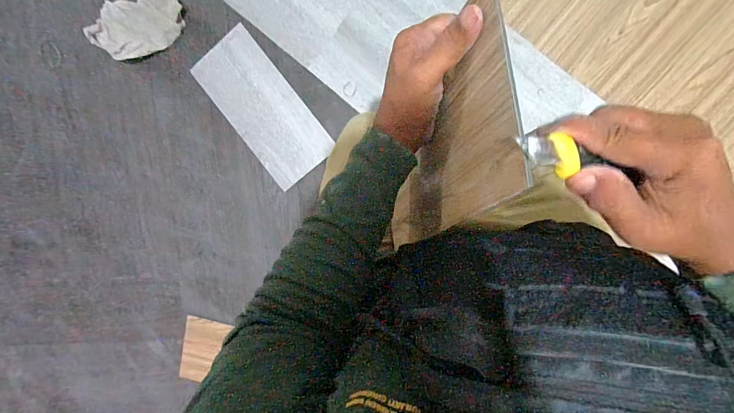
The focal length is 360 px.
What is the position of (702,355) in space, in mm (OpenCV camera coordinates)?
(205, 91, 221)

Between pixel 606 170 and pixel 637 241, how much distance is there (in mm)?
48

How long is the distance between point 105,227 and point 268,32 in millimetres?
580

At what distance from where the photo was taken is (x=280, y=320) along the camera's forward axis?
289mm

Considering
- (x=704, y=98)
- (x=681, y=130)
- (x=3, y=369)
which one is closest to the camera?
(x=681, y=130)

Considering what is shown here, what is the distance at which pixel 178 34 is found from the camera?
2.474ft

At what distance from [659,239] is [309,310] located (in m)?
0.243

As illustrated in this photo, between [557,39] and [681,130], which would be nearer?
[681,130]

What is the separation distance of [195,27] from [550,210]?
0.789 metres

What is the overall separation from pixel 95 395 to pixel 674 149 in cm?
119.4

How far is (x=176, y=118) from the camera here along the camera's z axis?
788mm

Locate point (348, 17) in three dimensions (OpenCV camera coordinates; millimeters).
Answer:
(-38, -378, 725)

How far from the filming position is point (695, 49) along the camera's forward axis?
0.635 m

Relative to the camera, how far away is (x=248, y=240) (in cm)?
79.7

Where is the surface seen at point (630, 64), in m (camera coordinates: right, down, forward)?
(0.480, -0.259, 0.660)

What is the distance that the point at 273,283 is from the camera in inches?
12.00

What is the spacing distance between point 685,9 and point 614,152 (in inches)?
26.06

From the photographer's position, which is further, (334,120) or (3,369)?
(3,369)

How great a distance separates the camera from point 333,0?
0.722 meters

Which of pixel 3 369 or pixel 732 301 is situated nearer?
pixel 732 301

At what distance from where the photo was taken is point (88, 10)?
31.32 inches

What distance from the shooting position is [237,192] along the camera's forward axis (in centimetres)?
79.5

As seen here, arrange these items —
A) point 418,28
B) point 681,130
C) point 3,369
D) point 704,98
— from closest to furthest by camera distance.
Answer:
point 681,130
point 418,28
point 704,98
point 3,369
